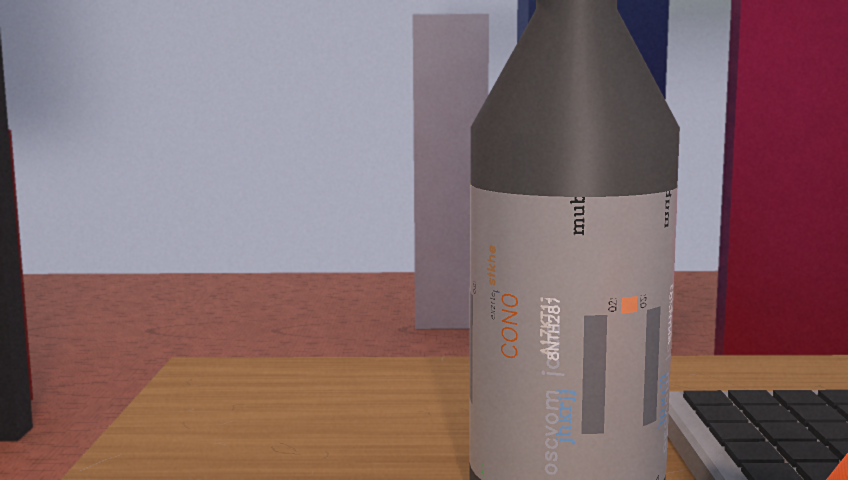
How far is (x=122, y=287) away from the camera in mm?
4525

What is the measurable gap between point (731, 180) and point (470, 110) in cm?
149.5

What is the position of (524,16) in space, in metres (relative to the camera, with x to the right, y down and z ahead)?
(0.357, -0.794, 3.378)

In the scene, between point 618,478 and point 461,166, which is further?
point 461,166

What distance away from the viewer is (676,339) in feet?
11.788

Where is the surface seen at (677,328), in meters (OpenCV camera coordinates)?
(0.998, 0.348, 3.746)

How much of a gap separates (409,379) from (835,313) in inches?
82.36

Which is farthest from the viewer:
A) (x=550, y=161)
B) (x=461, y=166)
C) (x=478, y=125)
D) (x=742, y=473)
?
(x=461, y=166)

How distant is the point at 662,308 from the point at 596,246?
0.115ft

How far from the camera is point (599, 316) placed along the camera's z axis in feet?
0.956

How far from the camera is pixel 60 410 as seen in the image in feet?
9.439

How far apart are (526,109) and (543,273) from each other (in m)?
0.050

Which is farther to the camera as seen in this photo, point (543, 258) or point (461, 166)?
point (461, 166)

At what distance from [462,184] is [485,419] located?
334.8 centimetres

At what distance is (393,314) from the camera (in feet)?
13.089

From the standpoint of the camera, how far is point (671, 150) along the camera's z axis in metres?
0.297

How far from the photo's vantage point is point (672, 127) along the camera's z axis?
0.973 feet

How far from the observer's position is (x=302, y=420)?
419 mm

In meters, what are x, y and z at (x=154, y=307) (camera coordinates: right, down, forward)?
(-1.171, 0.293, 4.135)

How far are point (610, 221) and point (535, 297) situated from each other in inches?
1.29

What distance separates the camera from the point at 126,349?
3508 mm

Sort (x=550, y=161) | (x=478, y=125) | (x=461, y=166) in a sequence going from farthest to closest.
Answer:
(x=461, y=166), (x=478, y=125), (x=550, y=161)
